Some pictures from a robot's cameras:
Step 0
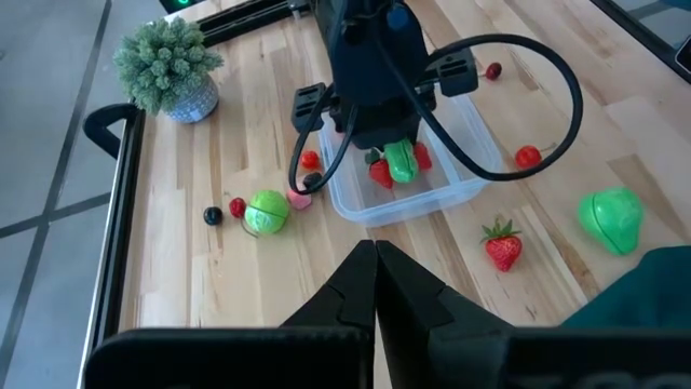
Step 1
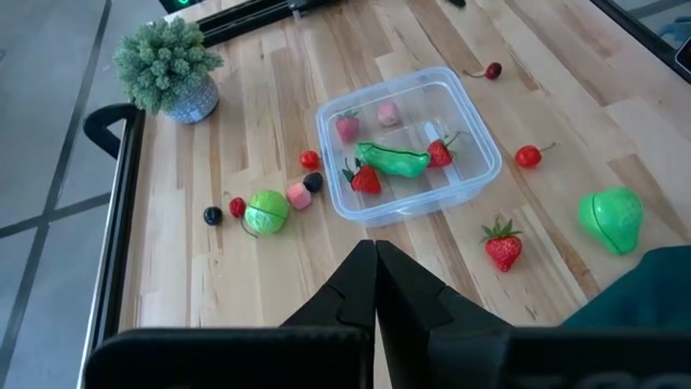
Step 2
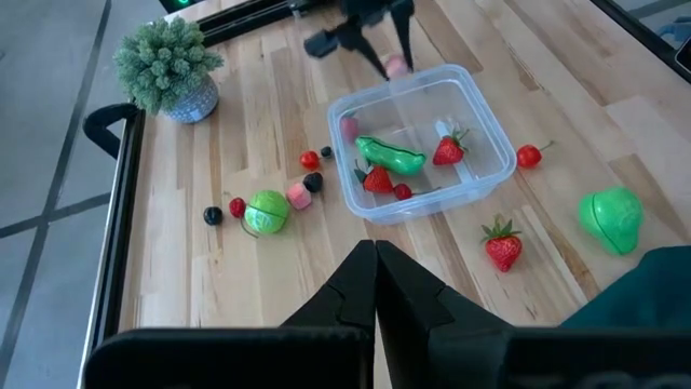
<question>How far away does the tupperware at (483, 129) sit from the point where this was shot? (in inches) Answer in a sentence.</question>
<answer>The range from the camera to the tupperware at (483, 129) is 14.9 inches.</answer>
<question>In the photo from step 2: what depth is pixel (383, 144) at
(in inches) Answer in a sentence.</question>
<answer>Along the camera's viewing axis, pixel (383, 144) is 16.9 inches out.</answer>
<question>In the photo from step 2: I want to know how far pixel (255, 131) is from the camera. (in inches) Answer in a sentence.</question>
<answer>The distance from the camera to pixel (255, 131) is 20.9 inches.</answer>
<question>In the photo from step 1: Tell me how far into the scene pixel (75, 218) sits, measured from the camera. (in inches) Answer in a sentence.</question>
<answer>The depth of pixel (75, 218) is 73.4 inches.</answer>
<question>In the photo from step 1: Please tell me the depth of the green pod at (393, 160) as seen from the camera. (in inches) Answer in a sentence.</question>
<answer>Looking through the camera, the green pod at (393, 160) is about 16.1 inches away.</answer>
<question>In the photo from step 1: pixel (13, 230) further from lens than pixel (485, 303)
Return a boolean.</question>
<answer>True</answer>
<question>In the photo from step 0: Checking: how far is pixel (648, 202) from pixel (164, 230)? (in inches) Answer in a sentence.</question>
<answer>The vector from pixel (648, 202) to pixel (164, 230) has a length of 22.1 inches.</answer>
